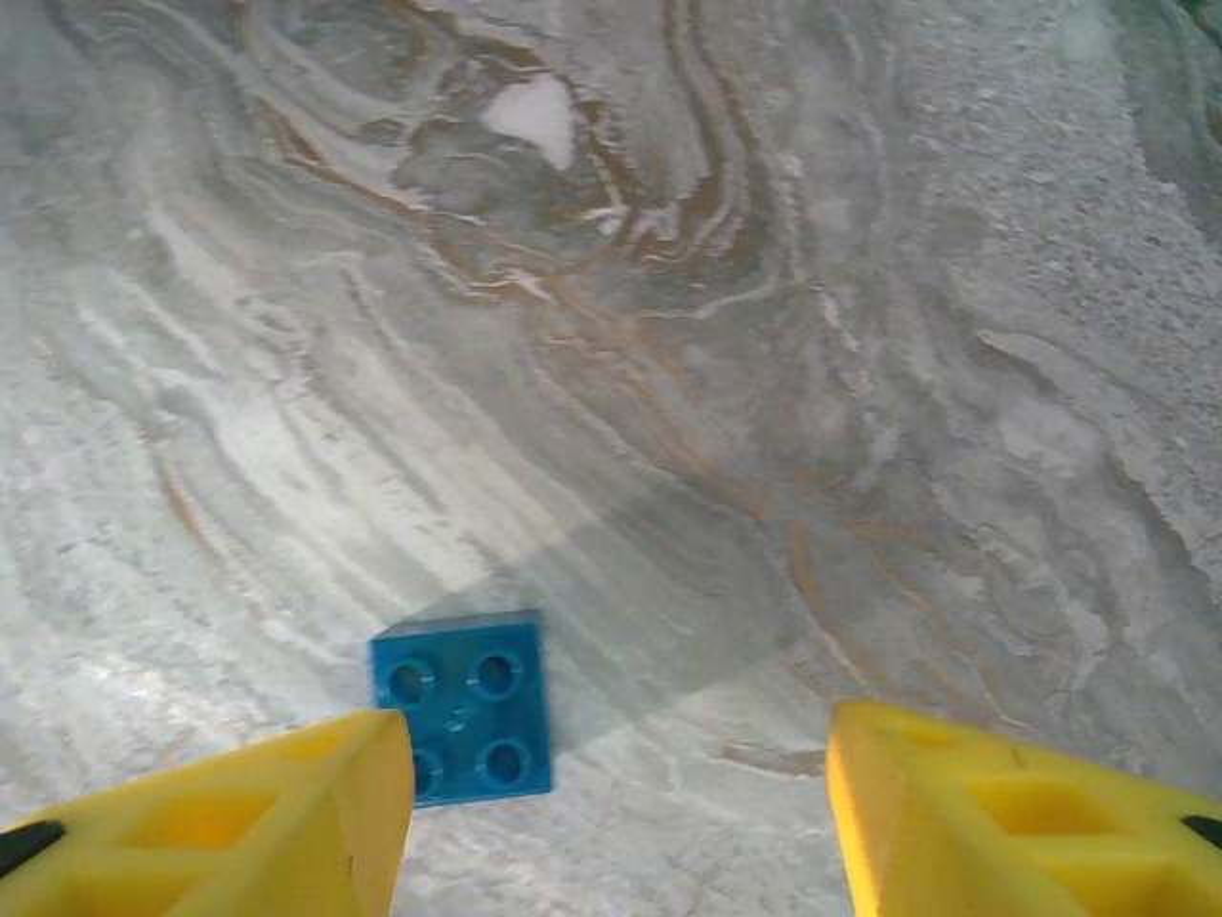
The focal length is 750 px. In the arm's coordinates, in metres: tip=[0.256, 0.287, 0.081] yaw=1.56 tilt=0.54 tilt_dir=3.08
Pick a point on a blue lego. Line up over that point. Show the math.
Blue lego: pixel (464, 677)
Where the gripper would land: (611, 656)
Error right in the image ≈ -0.028 m
Error up in the image ≈ 0.000 m
Image right, in the arm's axes = (cos(yaw), sin(yaw)) = (cos(1.56), sin(1.56)) = (0.011, 1.000)
Image up, in the arm's axes = (-sin(yaw), cos(yaw)) = (-1.000, 0.011)
Move = error right × image right + error up × image up = -0.028 × (0.011, 1.000) + 0.000 × (-1.000, 0.011) = (0.000, -0.028) m
New position = tip + move = (0.256, 0.287) + (0.000, -0.028) = (0.256, 0.259) m
Distance to move = √(0.000² + (-0.028)²) = 0.028 m
Already lined up (within 0.02 m)? 0.028 ≥ 0.02, so no
